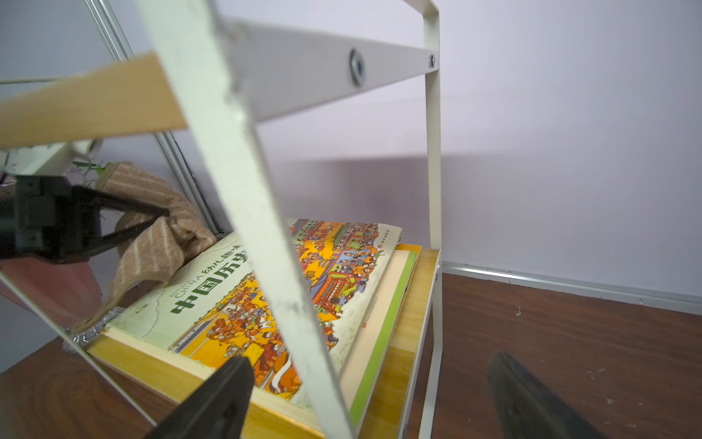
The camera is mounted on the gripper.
> Ignoring left-right and up-down, how far ahead of the fingers along the gripper's axis is the cloth near (152, 243), in centimeters? Roughly is fine. Tell me briefly.
16 cm forward.
> In the photo, does the cloth near (152, 243) appear to the left of the hand?
yes
